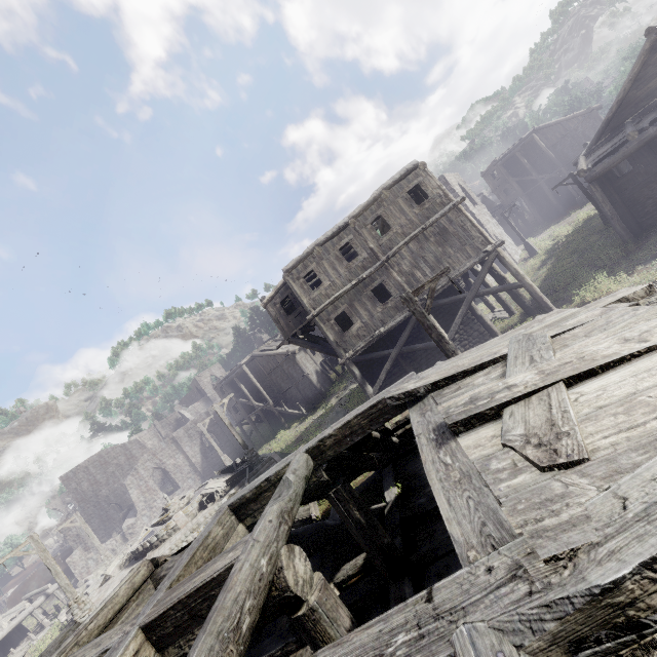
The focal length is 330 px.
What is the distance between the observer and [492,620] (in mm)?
1331

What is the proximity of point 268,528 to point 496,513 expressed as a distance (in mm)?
3165

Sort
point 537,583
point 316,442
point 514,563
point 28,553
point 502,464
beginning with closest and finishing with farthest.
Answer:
point 537,583
point 514,563
point 502,464
point 316,442
point 28,553

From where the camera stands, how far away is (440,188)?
53.8 feet

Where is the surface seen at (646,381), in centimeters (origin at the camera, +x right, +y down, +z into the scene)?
(221, 37, 229)

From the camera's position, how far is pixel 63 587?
15266mm

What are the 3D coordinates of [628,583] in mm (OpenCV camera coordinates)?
(1060, 900, 1159)

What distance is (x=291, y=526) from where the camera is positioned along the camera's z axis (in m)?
4.43

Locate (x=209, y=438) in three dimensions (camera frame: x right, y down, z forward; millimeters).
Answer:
(-10552, 9821, 29234)

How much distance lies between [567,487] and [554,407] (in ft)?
2.96

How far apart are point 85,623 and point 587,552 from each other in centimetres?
792

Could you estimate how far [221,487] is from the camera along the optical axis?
20.4 m

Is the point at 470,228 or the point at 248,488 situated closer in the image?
the point at 248,488

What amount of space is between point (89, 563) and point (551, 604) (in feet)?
157

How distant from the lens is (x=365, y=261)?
1698cm

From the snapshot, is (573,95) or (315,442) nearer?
(315,442)

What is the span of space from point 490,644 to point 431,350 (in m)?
18.2

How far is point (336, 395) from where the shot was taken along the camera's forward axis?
32750 millimetres

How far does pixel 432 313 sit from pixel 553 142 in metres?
37.5

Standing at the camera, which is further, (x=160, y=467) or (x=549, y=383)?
(x=160, y=467)

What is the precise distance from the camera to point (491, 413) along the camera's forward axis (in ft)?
9.26

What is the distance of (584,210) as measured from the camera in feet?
105

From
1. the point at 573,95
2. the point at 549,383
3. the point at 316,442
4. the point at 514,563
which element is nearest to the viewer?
the point at 514,563
